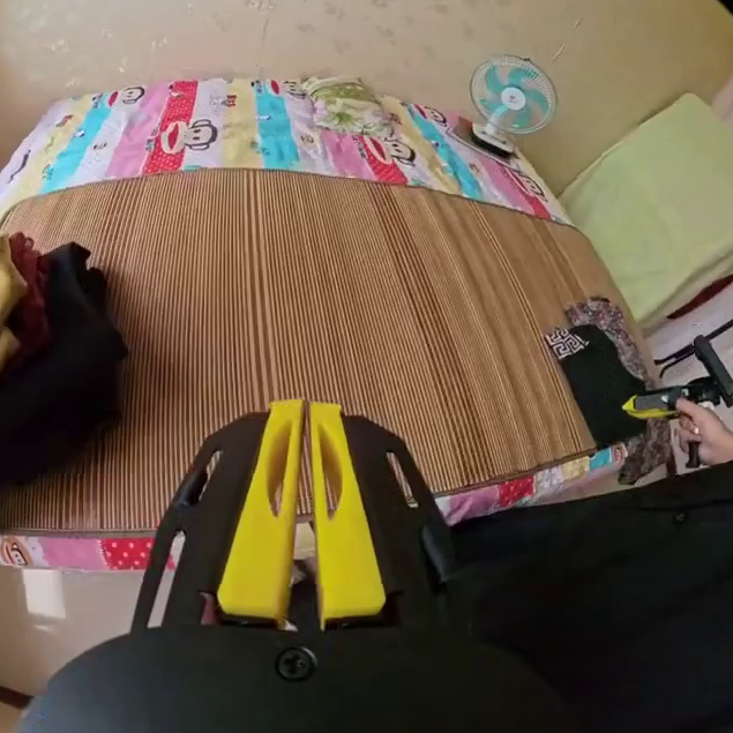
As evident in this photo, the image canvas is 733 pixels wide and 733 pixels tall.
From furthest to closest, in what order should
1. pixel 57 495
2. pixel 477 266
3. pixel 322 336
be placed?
pixel 477 266 → pixel 322 336 → pixel 57 495

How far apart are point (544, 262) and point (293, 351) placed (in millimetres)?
873

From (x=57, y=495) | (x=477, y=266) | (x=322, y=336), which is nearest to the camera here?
(x=57, y=495)

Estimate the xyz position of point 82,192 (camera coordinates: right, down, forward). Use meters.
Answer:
(-0.674, -0.474, 0.549)

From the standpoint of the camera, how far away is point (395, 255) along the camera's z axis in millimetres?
739

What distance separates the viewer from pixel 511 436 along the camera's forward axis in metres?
0.623

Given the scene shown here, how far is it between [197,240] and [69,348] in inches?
14.56

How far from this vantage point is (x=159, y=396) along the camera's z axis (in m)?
0.433

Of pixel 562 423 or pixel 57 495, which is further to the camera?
pixel 562 423

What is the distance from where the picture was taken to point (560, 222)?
1.147 metres

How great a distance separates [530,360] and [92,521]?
919mm

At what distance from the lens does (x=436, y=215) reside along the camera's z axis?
87.4cm

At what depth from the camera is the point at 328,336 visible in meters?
0.582

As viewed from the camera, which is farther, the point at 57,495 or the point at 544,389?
the point at 544,389

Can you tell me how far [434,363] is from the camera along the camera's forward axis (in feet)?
2.083

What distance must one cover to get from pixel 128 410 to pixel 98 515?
169mm

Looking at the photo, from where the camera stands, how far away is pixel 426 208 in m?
0.874

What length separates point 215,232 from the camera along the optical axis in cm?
60.3

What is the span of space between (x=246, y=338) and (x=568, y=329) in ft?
2.731

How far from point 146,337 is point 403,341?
0.469 m

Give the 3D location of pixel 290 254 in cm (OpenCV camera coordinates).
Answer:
(-14.9, -23.2, 63.9)

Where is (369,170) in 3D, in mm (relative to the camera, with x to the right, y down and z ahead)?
(29, -592, 901)

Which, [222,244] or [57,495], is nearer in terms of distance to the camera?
[57,495]
